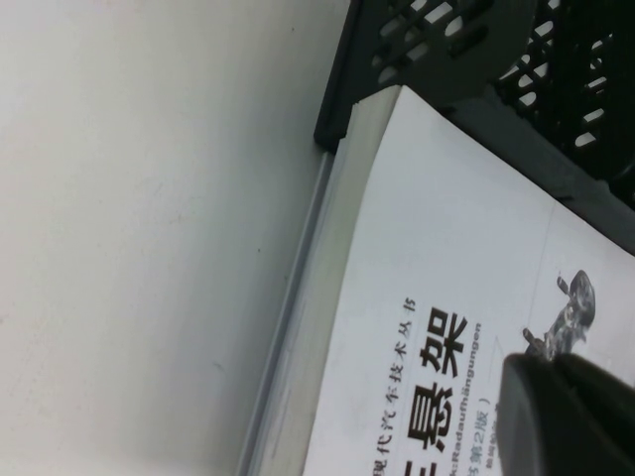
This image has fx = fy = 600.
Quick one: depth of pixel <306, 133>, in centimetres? approximately 31.6 centimetres
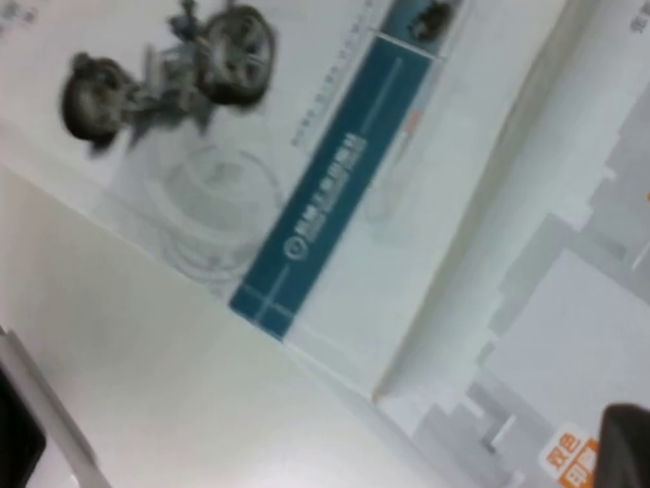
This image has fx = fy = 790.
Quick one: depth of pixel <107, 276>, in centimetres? approximately 41.5 centimetres
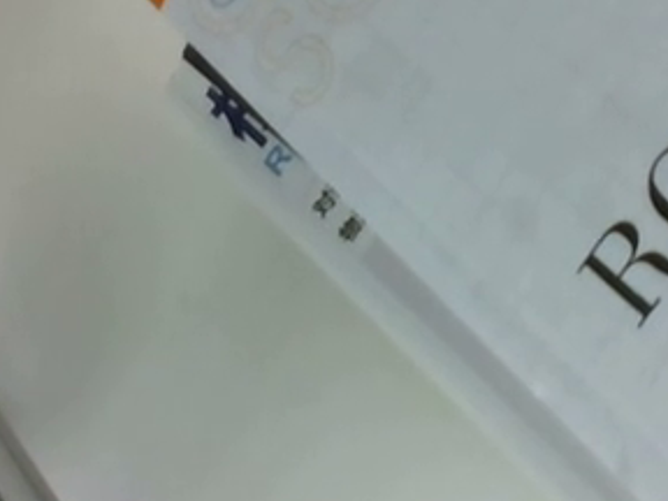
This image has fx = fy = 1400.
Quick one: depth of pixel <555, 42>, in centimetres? approximately 25.9 centimetres
